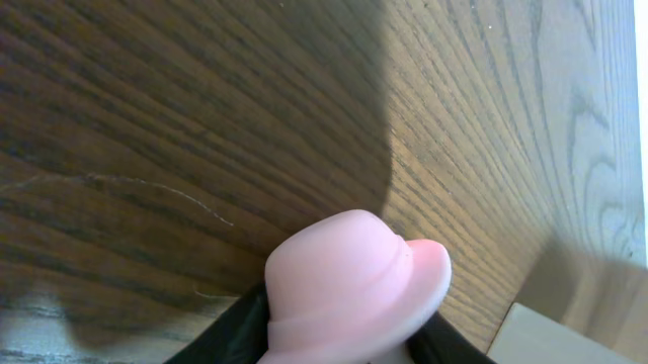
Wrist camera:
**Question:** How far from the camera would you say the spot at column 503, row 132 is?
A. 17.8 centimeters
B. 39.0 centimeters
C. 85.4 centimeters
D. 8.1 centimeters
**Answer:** A

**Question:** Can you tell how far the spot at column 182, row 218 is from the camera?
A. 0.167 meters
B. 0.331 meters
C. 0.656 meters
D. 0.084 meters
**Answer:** D

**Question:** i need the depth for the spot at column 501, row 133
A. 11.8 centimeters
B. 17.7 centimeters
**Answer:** B

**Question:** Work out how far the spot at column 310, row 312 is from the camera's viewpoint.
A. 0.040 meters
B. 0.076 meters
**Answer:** B

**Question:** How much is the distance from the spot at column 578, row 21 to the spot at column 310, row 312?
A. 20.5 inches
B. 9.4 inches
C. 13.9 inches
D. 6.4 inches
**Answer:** B

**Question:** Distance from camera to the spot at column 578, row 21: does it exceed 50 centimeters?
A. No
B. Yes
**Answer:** A

